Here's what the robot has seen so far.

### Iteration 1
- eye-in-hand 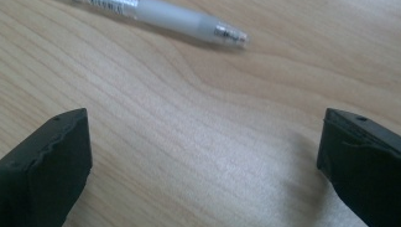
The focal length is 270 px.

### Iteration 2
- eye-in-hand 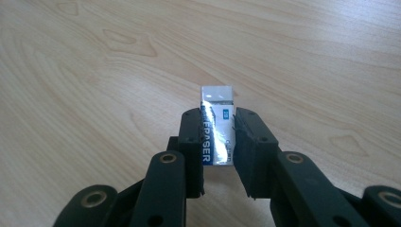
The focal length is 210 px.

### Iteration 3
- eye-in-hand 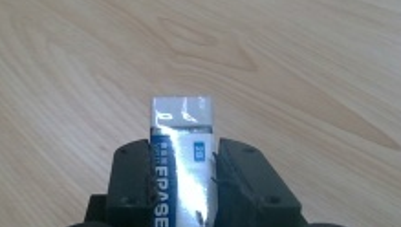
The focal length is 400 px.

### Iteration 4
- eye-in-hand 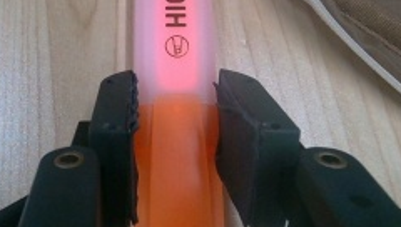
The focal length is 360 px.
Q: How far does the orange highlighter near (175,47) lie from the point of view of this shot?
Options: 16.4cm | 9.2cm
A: 9.2cm
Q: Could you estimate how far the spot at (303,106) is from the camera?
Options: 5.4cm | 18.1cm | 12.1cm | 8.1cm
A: 12.1cm
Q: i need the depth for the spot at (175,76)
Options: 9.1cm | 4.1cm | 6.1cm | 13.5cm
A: 9.1cm
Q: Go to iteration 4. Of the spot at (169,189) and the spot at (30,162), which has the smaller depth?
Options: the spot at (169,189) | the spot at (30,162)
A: the spot at (169,189)
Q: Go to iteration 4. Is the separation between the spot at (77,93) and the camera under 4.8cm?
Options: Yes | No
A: No
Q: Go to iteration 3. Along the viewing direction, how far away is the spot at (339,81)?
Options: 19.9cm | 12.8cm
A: 19.9cm
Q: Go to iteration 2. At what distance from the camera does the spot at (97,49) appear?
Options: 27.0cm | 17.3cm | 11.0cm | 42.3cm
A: 17.3cm
